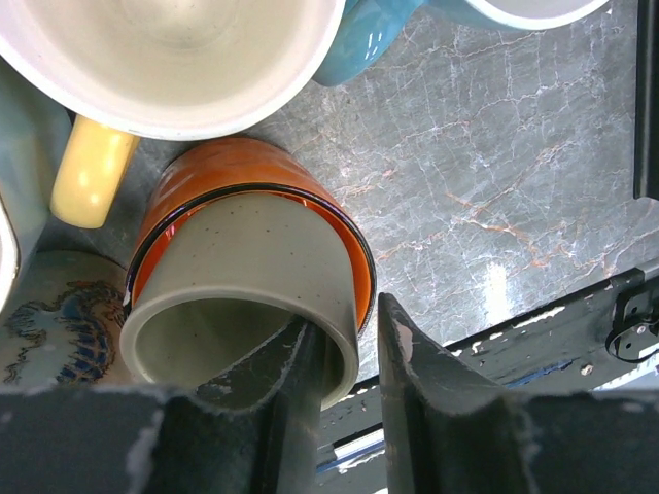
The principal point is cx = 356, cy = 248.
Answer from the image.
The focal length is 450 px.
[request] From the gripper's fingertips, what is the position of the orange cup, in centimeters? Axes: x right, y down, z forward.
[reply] (-4.0, -4.8, 0.6)
